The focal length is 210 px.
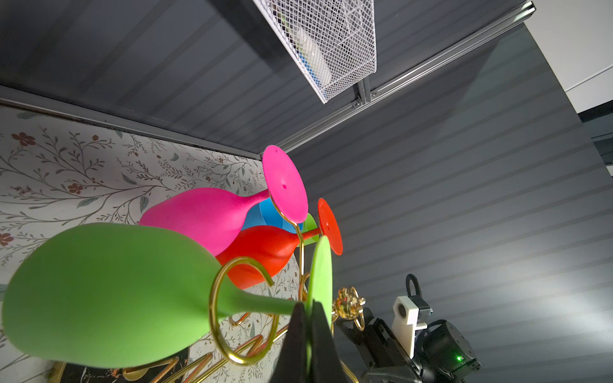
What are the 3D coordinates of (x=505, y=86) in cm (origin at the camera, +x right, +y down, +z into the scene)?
(59.8, -29.8, 64.6)

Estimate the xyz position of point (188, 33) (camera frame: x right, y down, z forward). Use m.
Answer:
(-0.182, -0.228, 0.330)

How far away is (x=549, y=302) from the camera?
0.617 m

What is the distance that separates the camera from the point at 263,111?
0.617m

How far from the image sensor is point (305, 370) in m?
0.063

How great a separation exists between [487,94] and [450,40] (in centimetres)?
19.4

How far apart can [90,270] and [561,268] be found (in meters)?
0.978

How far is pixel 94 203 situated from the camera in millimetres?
323

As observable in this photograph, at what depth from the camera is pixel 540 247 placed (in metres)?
0.621

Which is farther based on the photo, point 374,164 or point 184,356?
point 374,164

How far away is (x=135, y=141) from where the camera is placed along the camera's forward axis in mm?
415

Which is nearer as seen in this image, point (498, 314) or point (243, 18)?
point (243, 18)

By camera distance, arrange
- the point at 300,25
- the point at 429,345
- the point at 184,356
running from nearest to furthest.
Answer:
1. the point at 300,25
2. the point at 184,356
3. the point at 429,345

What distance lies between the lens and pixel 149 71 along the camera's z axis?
36.4 centimetres

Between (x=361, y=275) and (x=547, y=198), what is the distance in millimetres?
585

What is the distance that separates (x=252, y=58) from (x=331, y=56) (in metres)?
0.170

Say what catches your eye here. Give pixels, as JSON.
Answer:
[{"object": "gold ring", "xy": [228, 351]}]

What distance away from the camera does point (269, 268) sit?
29.6 cm
